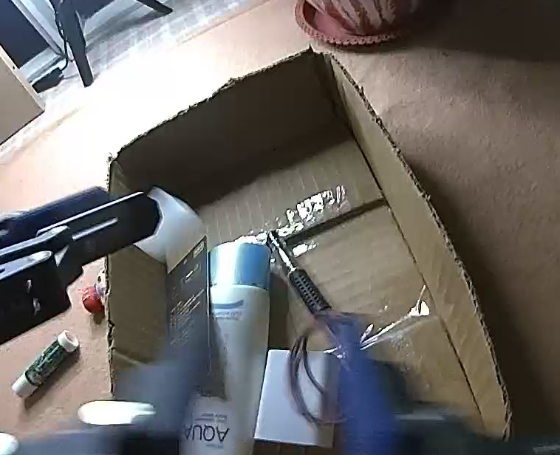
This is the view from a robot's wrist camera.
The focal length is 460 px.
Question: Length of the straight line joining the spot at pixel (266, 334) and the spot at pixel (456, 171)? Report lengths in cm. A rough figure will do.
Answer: I'd say 15cm.

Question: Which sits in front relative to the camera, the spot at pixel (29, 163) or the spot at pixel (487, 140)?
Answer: The spot at pixel (487, 140) is closer to the camera.

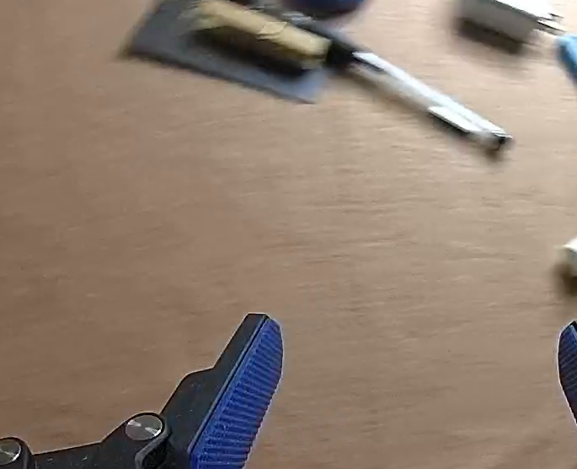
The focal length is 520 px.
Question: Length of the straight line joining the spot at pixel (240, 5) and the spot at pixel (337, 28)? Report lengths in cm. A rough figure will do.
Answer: I'd say 5cm.

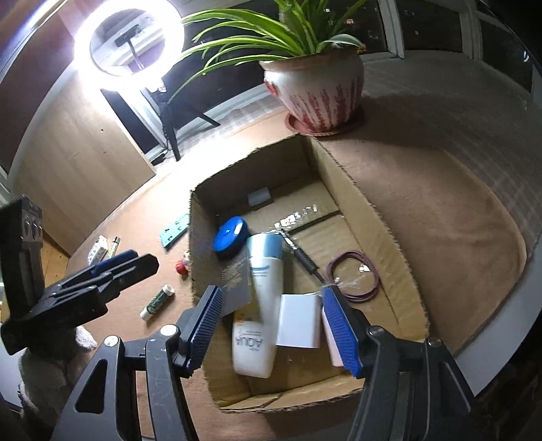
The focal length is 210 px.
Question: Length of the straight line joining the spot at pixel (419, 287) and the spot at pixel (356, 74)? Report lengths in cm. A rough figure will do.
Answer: I'd say 29cm.

